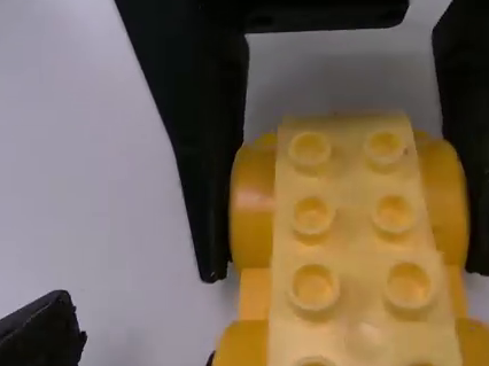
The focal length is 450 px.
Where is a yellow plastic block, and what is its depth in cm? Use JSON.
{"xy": [364, 344], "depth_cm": 7.5}
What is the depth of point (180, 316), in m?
0.12
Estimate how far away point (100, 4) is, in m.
0.21
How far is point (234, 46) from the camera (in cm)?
12.6
